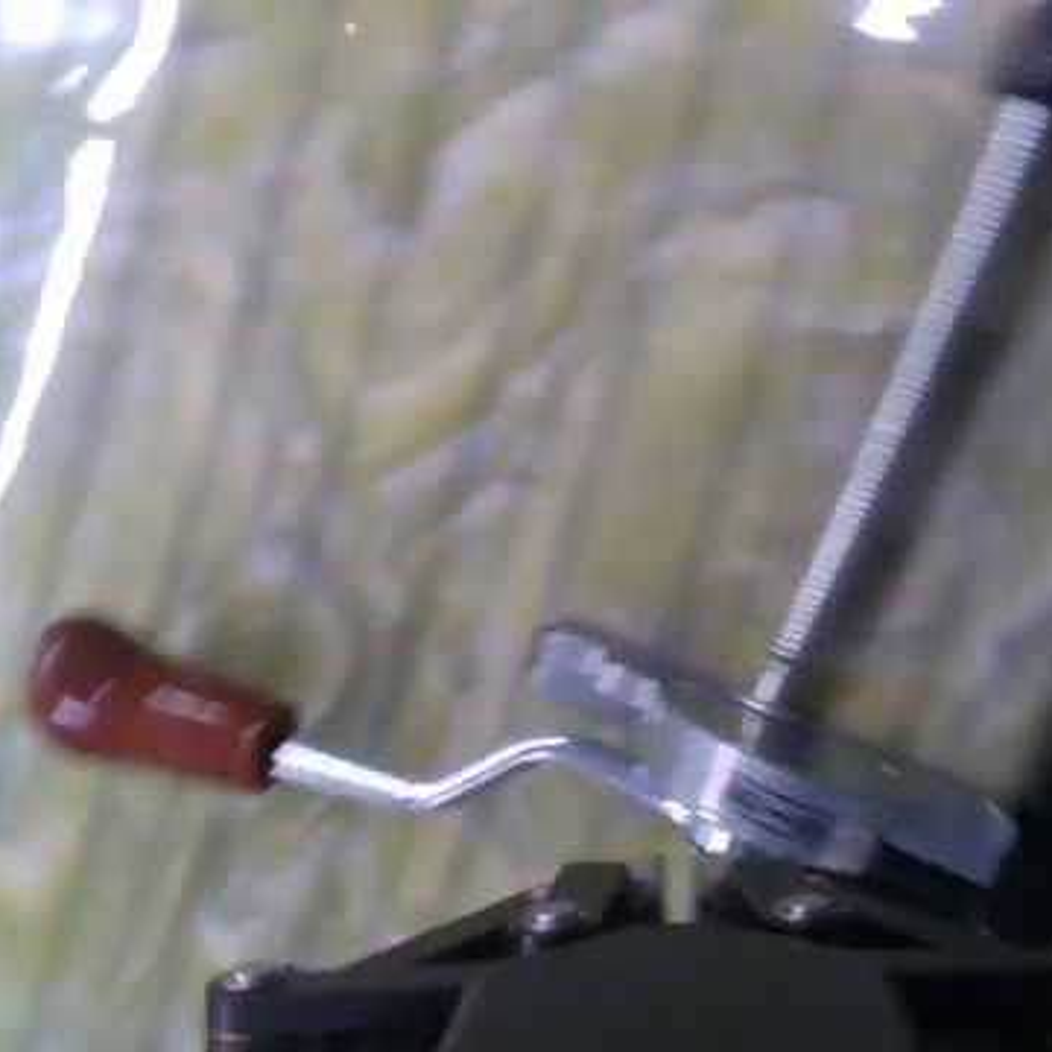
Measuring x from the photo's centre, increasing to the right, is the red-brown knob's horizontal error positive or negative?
negative
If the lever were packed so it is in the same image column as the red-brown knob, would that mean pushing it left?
yes
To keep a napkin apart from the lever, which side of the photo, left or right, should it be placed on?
right
